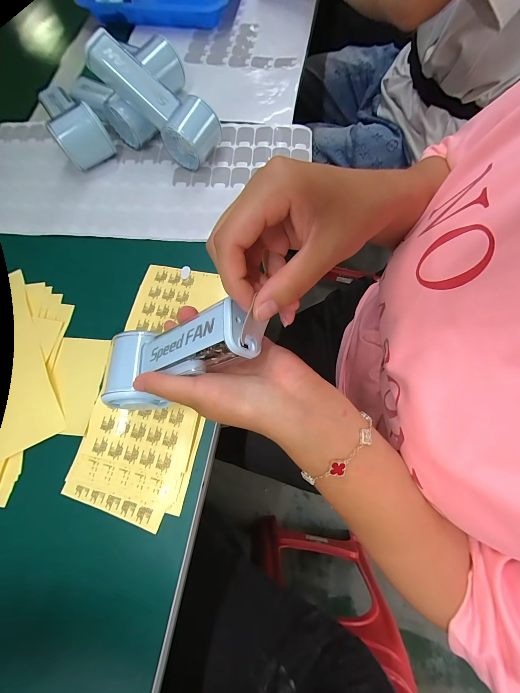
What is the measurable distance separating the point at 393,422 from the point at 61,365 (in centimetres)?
34.2

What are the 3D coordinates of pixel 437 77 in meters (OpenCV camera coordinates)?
(0.308, -0.467, 0.474)

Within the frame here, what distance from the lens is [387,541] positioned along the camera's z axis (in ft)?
0.603

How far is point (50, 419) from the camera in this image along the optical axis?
28.8cm

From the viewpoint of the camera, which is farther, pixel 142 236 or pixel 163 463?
pixel 142 236

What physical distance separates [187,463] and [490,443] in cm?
24.1

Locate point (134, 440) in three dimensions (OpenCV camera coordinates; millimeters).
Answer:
(-126, 94, 273)

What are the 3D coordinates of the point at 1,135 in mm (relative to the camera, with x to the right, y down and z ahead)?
(-393, -320, 415)

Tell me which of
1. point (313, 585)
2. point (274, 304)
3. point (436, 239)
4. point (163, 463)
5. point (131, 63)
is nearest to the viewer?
point (274, 304)

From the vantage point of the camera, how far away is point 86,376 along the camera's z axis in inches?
11.93

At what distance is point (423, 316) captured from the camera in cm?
19.4

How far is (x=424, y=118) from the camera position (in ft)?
1.694

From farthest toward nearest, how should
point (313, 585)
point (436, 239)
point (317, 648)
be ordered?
point (313, 585) → point (317, 648) → point (436, 239)

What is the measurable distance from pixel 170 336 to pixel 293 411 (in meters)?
0.106

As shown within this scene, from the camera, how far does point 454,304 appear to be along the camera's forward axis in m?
0.183

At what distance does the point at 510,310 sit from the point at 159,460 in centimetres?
30.1

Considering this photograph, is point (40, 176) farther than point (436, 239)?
Yes

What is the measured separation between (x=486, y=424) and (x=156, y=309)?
1.006 ft

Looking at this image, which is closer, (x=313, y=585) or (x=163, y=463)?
(x=163, y=463)

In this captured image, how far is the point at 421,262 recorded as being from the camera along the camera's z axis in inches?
7.68

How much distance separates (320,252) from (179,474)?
238mm

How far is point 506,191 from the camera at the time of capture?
0.525ft

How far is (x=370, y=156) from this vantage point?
1.875 ft
